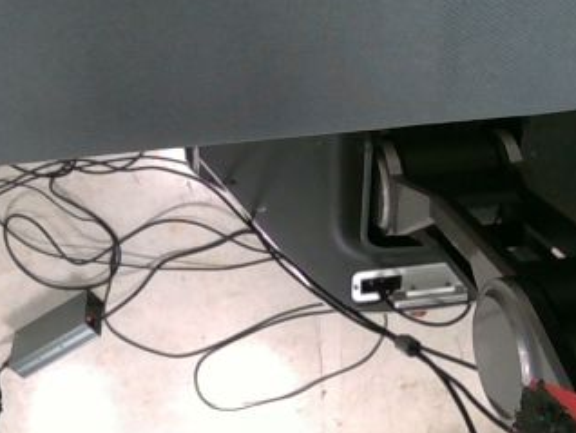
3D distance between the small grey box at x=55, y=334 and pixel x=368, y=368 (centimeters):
73
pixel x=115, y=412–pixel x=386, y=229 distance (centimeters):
99
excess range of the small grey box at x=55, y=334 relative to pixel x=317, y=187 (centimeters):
45
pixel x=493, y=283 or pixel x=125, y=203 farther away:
pixel x=125, y=203
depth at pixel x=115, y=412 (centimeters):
165
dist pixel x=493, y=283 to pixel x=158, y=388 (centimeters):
118
